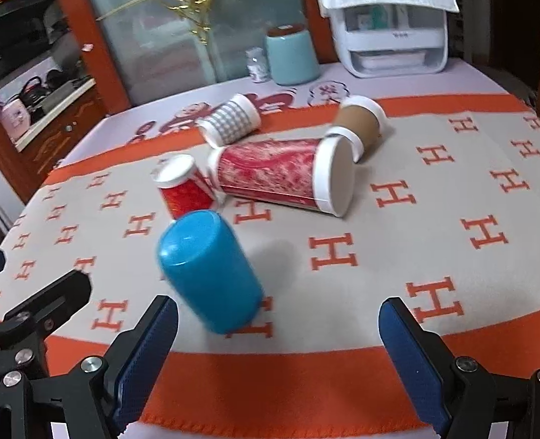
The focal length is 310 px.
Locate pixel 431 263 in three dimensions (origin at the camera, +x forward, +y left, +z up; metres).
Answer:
(0.271, -0.159, -0.043)

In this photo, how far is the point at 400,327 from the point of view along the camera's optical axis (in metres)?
0.090

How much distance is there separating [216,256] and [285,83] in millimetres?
573

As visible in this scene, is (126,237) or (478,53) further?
(478,53)

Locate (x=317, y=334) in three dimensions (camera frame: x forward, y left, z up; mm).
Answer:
(253, -41, -100)

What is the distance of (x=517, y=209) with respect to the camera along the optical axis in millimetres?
282

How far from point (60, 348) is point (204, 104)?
618 millimetres

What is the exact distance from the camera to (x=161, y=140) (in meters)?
0.610

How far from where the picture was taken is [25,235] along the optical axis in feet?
1.661

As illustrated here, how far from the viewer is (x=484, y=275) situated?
0.243 meters

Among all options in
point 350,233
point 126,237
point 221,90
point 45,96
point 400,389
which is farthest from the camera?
point 45,96

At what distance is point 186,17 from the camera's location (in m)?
0.710

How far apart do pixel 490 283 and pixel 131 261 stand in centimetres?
41.8

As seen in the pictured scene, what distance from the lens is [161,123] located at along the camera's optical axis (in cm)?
69.8

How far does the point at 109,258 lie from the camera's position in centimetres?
38.6

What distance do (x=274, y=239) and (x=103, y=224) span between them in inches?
11.64

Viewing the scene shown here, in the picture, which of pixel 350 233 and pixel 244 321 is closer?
pixel 244 321

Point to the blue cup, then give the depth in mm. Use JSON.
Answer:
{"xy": [210, 273], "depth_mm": 224}

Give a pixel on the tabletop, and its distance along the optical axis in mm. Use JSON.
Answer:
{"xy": [490, 280], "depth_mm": 237}
